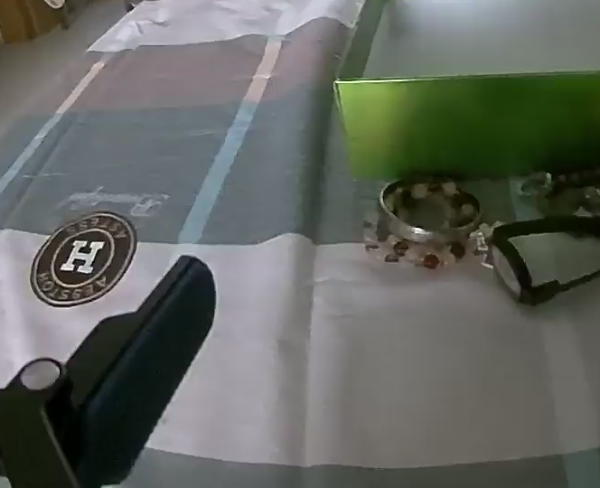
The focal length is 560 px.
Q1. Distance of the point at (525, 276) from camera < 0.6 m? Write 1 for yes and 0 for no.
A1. 1

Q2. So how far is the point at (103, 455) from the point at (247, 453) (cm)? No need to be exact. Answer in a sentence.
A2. The point at (103, 455) and the point at (247, 453) are 17 cm apart.

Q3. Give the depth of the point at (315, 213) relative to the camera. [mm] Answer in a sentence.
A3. The point at (315, 213) lies at roughly 336 mm from the camera.

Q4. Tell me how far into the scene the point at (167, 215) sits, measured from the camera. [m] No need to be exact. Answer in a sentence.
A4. The camera sees the point at (167, 215) at a depth of 0.36 m.

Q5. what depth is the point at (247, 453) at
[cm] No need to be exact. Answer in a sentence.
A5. Seen from the camera, the point at (247, 453) lies at a depth of 24 cm.

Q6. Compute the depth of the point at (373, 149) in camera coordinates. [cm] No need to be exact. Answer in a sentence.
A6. The estimated depth of the point at (373, 149) from the camera is 32 cm.

